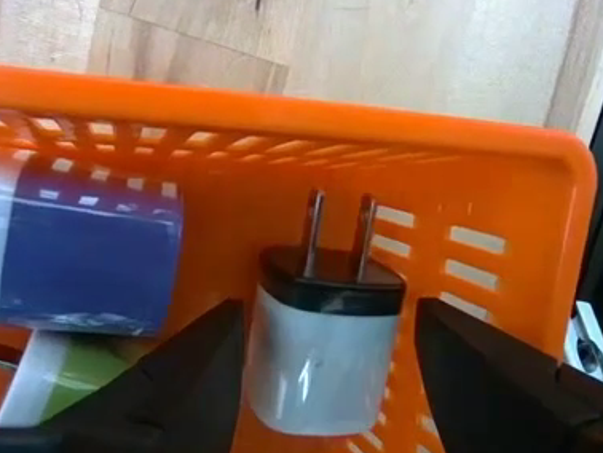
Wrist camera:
### Tell me: right or left, which direction moves the gripper away from the navy-and-white plug adapter?
right

### which direction does the navy-and-white plug adapter need to be dragged to reach the orange ribbed plastic tray at column 498, row 222, right or left?
right

### which way vertically in the image should the gripper go to move toward the orange ribbed plastic tray at column 498, row 222, down or up?
up

